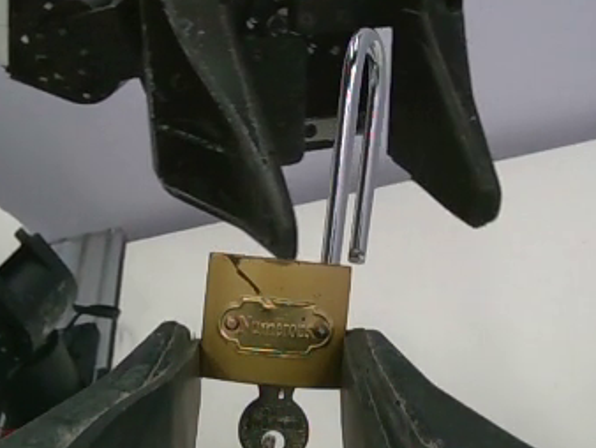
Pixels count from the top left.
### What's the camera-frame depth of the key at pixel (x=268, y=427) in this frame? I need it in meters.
0.141

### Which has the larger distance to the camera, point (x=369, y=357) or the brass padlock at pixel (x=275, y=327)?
brass padlock at pixel (x=275, y=327)

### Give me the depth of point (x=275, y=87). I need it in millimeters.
262

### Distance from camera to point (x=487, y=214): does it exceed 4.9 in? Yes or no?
Yes

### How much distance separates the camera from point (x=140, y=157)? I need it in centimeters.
78.9

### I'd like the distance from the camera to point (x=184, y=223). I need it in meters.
0.839

